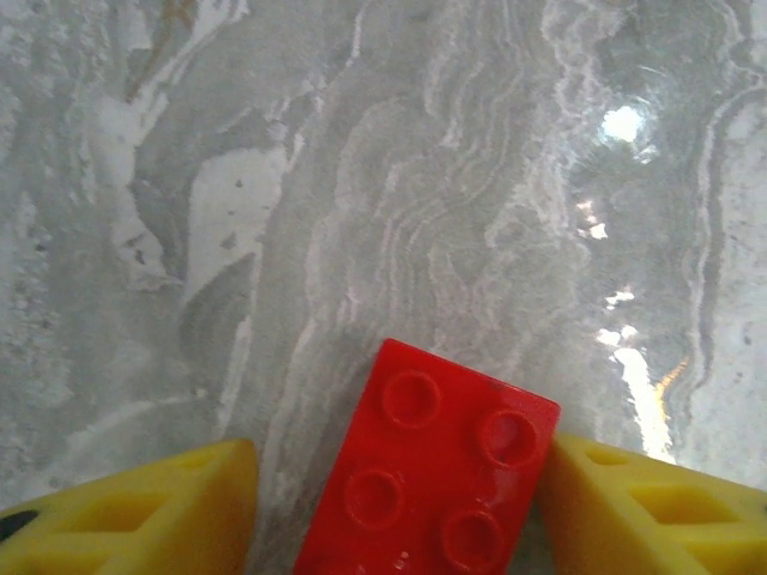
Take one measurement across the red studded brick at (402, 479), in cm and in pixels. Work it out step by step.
Real span ≈ 3.1 cm
Edges: (339, 455), (521, 525)
Span in the image = sqrt((521 - 339)^2 + (525 - 455)^2) = 195 px
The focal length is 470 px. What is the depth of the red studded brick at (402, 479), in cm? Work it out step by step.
Distance from the camera = focal length * real span / span in the image = 470 * 3.1 / 195 = 7.5 cm
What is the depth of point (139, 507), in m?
0.071
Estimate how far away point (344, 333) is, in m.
0.098
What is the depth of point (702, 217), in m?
0.098
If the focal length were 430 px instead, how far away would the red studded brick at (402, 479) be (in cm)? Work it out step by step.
Distance from the camera = focal length * real span / span in the image = 430 * 3.1 / 195 = 6.8 cm
